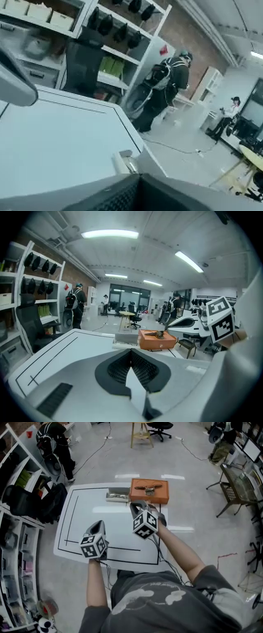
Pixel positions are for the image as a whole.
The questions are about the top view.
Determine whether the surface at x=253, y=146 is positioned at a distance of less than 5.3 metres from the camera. Yep
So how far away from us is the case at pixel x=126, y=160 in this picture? Approximately 0.36 metres
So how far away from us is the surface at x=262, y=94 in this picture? Approximately 3.36 metres
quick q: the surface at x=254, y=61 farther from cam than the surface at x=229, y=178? Yep
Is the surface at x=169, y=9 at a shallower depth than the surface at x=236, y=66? Yep
